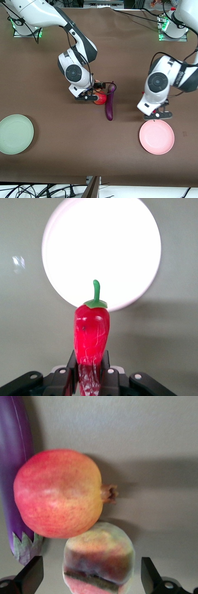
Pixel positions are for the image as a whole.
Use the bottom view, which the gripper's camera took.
**Question:** Hey, how wide's the round red fruit at x=58, y=492?
Options: 16 centimeters | 8 centimeters | 4 centimeters
**Answer:** 8 centimeters

**Question:** Please report the distance between the lens and the peach at x=98, y=569.
Options: 9 centimeters | 5 centimeters | 15 centimeters | 24 centimeters
**Answer:** 15 centimeters

**Question:** How far apart, point to point, are the round red fruit at x=58, y=492 and the purple eggplant at x=6, y=446?
Options: 9 centimeters | 14 centimeters
**Answer:** 9 centimeters

**Question:** Which is nearer to the camera, would you say: the round red fruit at x=58, y=492 or the purple eggplant at x=6, y=446?
Options: the purple eggplant | the round red fruit
**Answer:** the round red fruit

